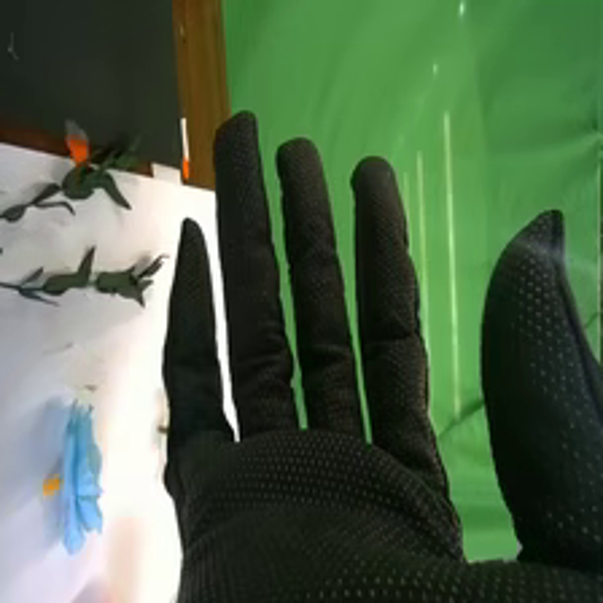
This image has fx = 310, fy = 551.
the spot at column 423, row 189 depth value ... 1.230 m
viewer distance to the spot at column 211, row 55 ... 0.390 m
farthest of the spot at column 461, row 351 and the spot at column 165, row 90 ... the spot at column 461, row 351
sensor-to-spot at column 450, row 82 distance ... 1.151 m
the spot at column 106, row 152 z-depth ... 0.218 m
viewer distance to the spot at column 512, row 534 ... 1.256 m
